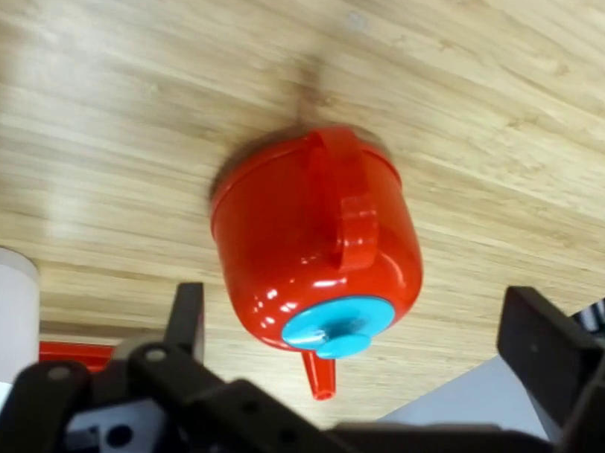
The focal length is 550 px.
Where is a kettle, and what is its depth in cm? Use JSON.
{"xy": [317, 236], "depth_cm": 24.7}
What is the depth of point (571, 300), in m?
0.52
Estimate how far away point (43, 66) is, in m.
0.22
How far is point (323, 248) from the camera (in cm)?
24.4
